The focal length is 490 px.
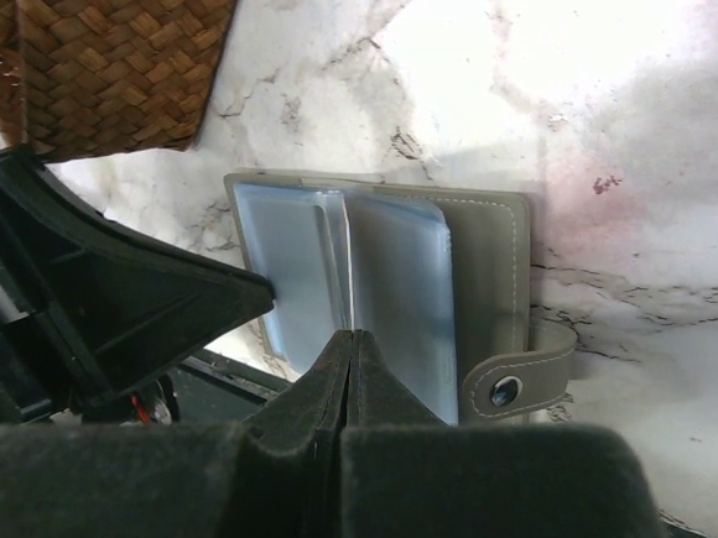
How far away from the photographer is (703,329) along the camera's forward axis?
0.123 m

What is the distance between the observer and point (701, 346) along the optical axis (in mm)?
125

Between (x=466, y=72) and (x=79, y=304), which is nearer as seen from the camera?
(x=466, y=72)

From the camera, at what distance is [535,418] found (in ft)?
0.553

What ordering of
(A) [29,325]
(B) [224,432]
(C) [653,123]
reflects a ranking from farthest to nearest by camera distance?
1. (A) [29,325]
2. (C) [653,123]
3. (B) [224,432]

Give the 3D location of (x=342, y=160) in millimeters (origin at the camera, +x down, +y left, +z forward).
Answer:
(-43, 7, 195)

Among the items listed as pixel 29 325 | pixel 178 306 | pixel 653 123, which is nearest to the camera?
pixel 653 123

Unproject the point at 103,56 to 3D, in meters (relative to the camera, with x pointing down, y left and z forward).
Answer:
(-0.082, 0.099, 0.191)

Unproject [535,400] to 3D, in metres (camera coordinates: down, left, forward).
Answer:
(0.037, -0.050, 0.134)

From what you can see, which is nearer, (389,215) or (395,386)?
(395,386)

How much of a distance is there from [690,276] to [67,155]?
24.4 centimetres

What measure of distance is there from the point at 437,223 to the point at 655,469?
0.102m

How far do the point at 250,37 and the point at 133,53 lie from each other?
0.048 meters

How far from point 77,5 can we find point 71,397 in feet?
0.472

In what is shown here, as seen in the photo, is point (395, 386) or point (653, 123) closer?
point (395, 386)

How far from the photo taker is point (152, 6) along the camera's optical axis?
18.6cm

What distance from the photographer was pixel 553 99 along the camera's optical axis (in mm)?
132

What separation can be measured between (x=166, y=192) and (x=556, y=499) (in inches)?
12.53

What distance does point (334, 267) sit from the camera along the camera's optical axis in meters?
0.199

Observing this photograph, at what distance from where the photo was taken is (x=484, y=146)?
0.151m

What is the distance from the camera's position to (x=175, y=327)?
0.714ft

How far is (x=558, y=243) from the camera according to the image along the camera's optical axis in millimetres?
144

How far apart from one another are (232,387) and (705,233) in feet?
1.020
